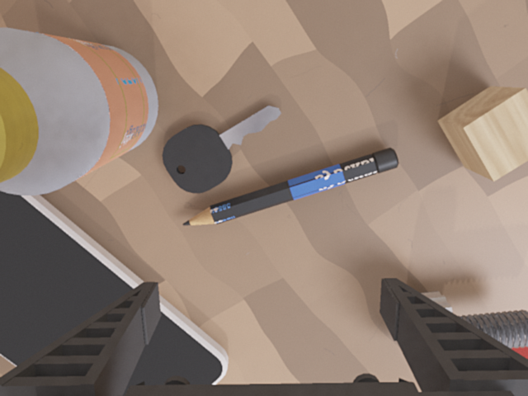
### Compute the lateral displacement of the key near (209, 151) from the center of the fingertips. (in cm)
2.6 centimetres left to line up with the key near (209, 151).

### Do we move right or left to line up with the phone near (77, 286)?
The phone near (77, 286)? left.

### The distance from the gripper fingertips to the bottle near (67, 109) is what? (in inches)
It measures 3.0 inches.

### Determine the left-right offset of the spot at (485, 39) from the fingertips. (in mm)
Should be 87 millimetres right.

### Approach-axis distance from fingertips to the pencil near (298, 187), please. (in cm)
Estimated 5.8 centimetres.

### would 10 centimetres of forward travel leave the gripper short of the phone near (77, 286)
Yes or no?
No.

